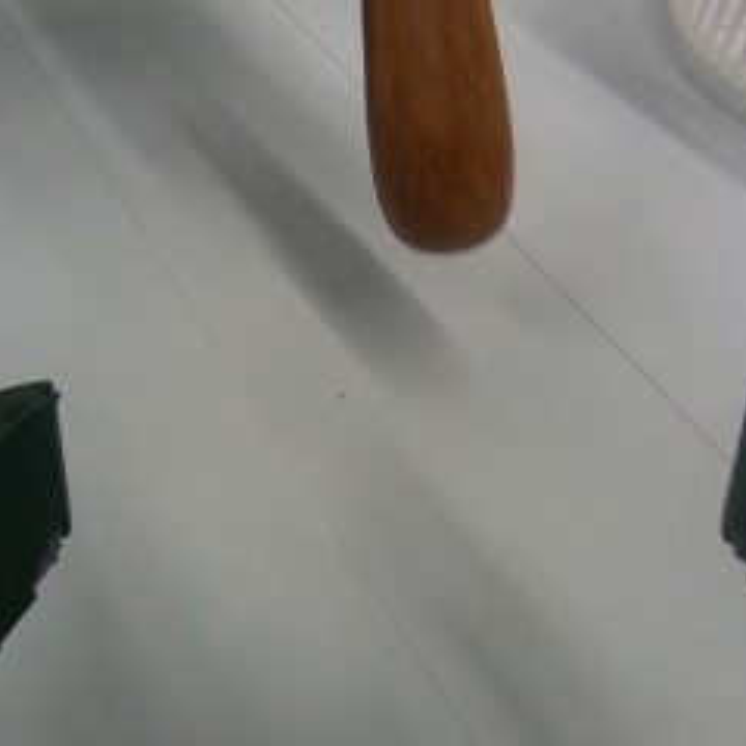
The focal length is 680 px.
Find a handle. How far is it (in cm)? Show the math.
Position in the image: (439, 116)
Opposite edges: (371, 127), (508, 120)
Size in the image = sqrt((508 - 371)^2 + (127 - 120)^2) = 137 px
Actual size: about 2.6 cm
Distance from the camera = focal length * actual size / size in the image = 680 * 2.6 / 137 = 12.9 cm
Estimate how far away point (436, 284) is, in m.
0.20
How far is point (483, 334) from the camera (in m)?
0.19
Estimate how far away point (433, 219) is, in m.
0.13
